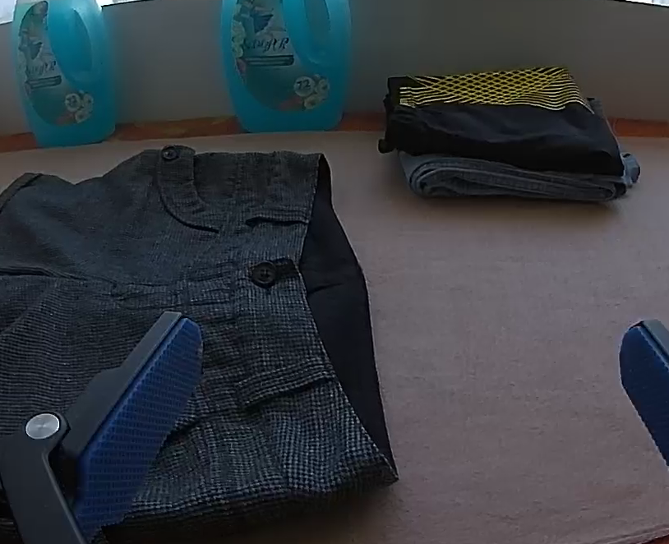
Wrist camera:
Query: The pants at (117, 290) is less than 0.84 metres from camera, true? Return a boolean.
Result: true
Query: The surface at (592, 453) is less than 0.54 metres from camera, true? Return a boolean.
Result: true
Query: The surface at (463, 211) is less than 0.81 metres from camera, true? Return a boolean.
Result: true
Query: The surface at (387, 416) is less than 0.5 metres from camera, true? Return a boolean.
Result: true
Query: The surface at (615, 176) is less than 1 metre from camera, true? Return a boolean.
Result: true
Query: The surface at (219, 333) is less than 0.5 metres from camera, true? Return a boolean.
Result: true
